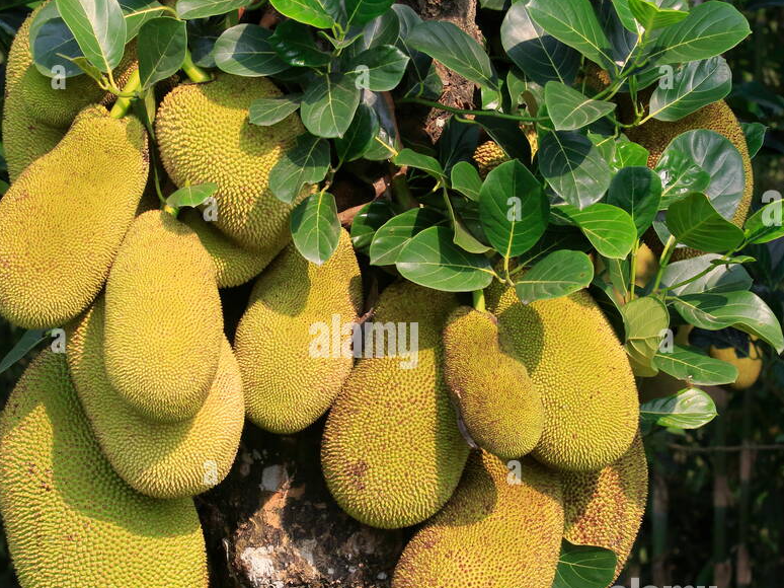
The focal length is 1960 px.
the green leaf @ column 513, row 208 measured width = 8 centimeters.
